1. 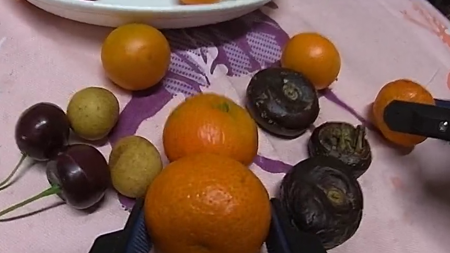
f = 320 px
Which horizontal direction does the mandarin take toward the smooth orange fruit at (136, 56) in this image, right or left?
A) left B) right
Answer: A) left
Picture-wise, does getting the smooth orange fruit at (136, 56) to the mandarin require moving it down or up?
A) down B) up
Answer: A) down
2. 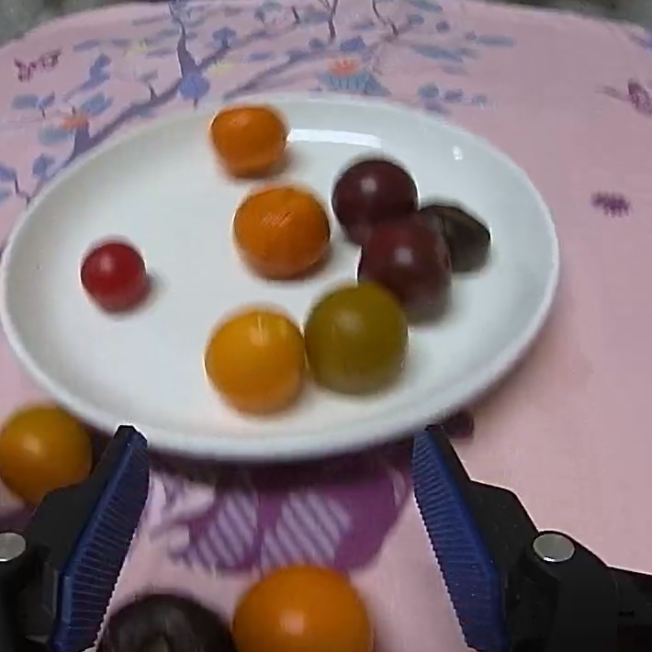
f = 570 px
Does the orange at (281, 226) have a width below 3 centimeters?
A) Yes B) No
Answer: B) No
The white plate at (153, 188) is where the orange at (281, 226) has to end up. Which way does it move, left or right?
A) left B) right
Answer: A) left
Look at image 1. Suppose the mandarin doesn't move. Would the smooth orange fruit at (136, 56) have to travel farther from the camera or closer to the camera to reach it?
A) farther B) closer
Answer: B) closer
